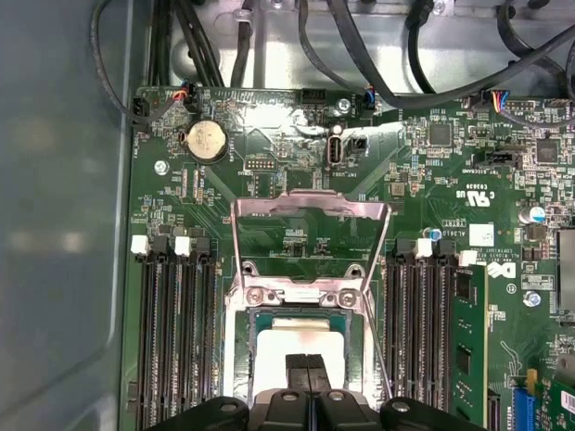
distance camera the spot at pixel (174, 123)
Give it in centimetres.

19 cm.

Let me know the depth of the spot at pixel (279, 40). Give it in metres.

0.21 m.

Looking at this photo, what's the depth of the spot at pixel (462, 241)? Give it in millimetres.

193 mm.

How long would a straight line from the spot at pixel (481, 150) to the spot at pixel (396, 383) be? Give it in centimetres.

13 cm.

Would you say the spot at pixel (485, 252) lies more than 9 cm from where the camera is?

Yes.

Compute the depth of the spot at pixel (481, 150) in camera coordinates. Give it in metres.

0.20 m.

